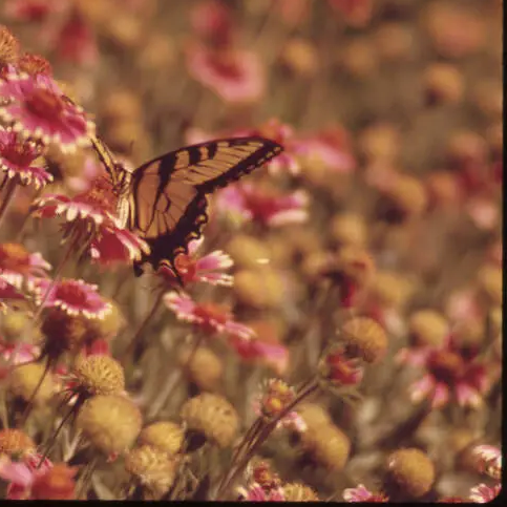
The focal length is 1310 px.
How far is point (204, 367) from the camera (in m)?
0.460
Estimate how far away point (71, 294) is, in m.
0.392
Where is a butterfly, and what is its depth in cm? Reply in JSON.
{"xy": [177, 192], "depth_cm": 43.5}
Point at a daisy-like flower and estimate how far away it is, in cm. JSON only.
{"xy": [42, 110], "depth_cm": 37.7}
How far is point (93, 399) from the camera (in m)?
0.378
